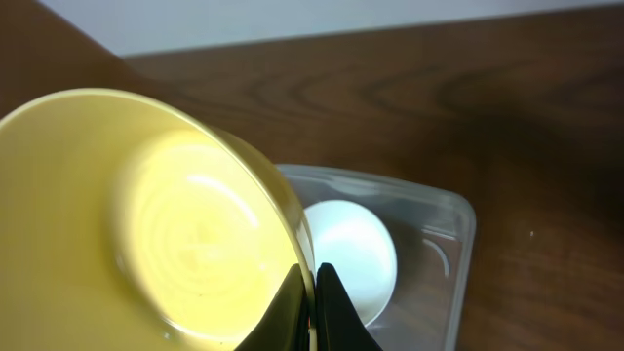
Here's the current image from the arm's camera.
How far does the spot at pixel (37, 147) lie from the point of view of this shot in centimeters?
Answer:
11.5 cm or so.
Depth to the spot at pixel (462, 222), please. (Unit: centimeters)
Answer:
Somewhere near 29.5 cm.
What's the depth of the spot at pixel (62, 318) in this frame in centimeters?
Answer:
12.9 cm.
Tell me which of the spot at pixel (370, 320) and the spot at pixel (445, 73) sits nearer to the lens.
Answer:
The spot at pixel (370, 320) is the nearer one.
